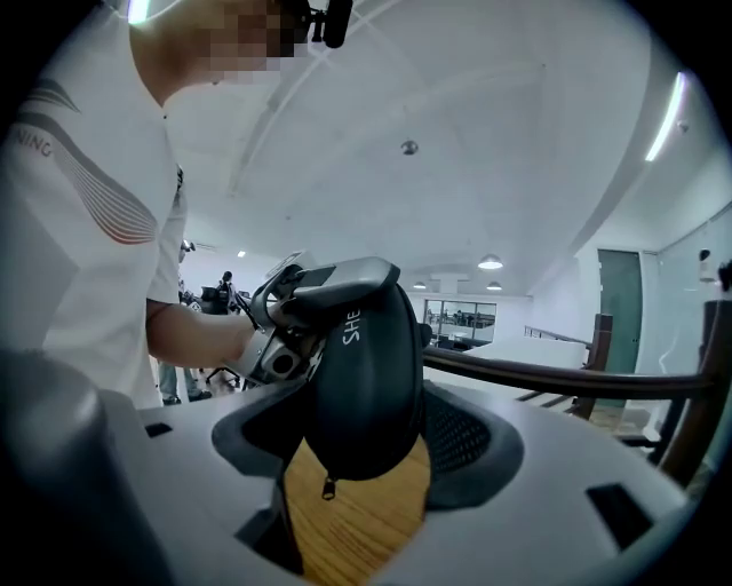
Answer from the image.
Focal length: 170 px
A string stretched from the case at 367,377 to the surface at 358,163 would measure 3.26 metres.
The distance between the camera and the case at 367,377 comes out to 0.08 metres.
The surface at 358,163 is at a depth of 2.44 metres.
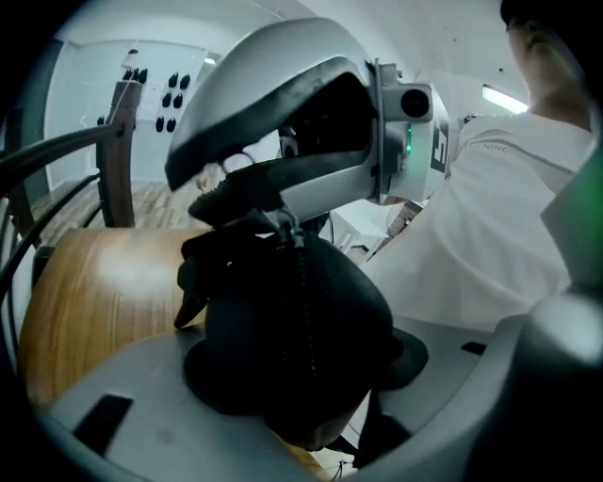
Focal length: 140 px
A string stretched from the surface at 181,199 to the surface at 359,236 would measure 2.61 metres.
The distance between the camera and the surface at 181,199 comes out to 1.83 metres.
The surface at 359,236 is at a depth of 1.17 metres.
